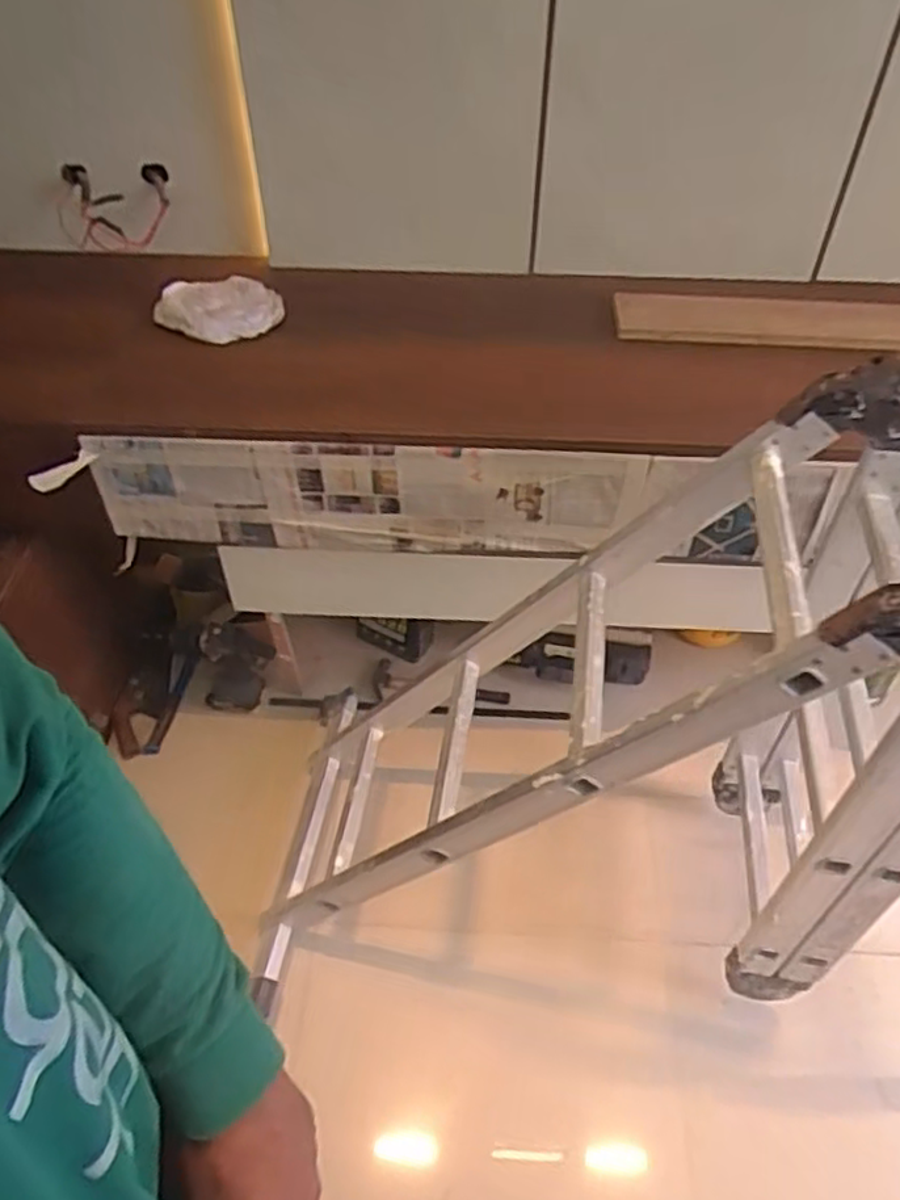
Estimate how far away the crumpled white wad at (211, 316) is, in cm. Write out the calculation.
Opposite edges: (153, 318), (285, 306)
Actual size ~ 20.5 cm
Apparent size = sqrt((285 - 153)**2 + (318 - 306)**2) = 133 px
Focal length ~ 830 px
Distance = focal length * actual size / apparent size = 830 * 20.5 / 133 = 127.9 cm
